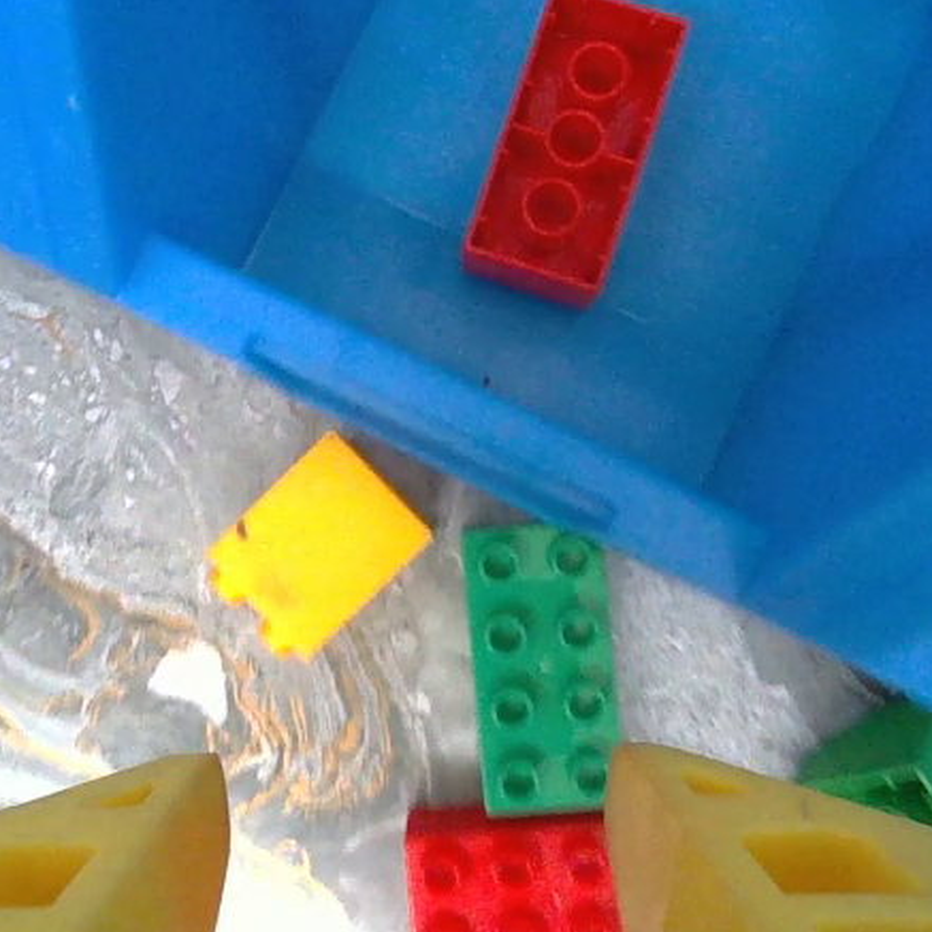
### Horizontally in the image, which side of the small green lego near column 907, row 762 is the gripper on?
left

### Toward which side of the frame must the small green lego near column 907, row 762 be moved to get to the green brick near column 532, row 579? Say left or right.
left

